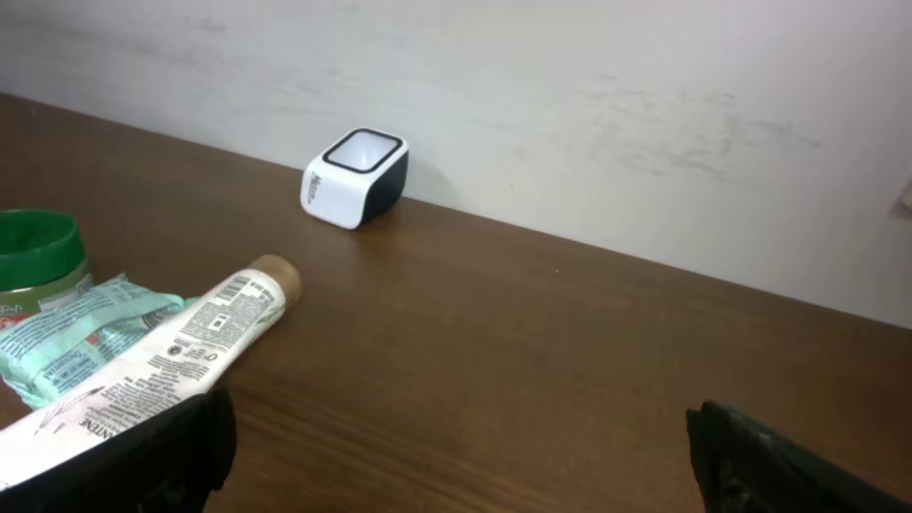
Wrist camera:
> Is the green-lidded jar neither left of the centre nor in the exact middle of the photo?
no
> If horizontal pixel positions are counted from the image's right edge, is the green packet @ (61, 344)'s value larger or smaller than the gripper's?
larger
> Between the green-lidded jar and the image centre, which has the larger pixel x-coordinate, the object or the centre?
the centre
> To drag a selection box from the center of the white tube to the center of the green-lidded jar in top-origin pixel coordinates, would the y displacement be positive or negative?
negative
